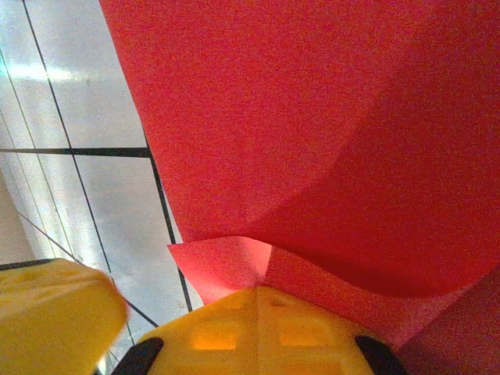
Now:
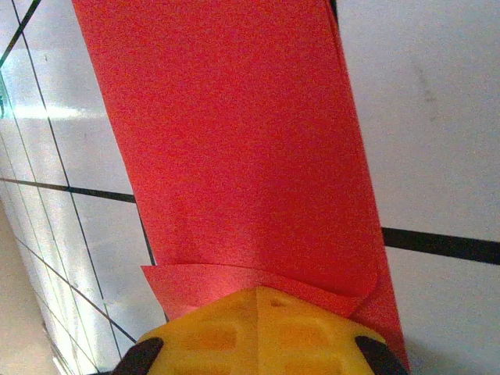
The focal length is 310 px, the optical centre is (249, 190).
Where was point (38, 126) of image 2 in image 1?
[35, 84]
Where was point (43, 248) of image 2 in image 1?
[45, 221]
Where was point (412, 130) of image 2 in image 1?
out of view
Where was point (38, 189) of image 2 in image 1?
[38, 156]
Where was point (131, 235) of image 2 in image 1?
[144, 197]
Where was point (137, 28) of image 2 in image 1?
out of view
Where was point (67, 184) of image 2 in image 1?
[69, 146]
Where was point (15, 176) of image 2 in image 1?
[13, 144]
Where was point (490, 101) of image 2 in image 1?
out of view
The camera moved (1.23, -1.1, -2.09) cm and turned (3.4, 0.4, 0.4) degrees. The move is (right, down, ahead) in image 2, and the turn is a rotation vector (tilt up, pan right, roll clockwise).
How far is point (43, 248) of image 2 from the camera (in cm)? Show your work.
Same point in image 1: (45, 221)
Lens distortion: small
Without the rotation = (45, 221) rotated by (-3.4, -0.4, -0.4) degrees = (41, 241)
Disparity in y = 241 − 248 = -7 px, too small to triangulate
Estimated depth ≈ 34.9 cm
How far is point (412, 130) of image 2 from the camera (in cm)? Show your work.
Same point in image 1: out of view, so can't triangulate
Estimated depth ≈ 5.2 cm
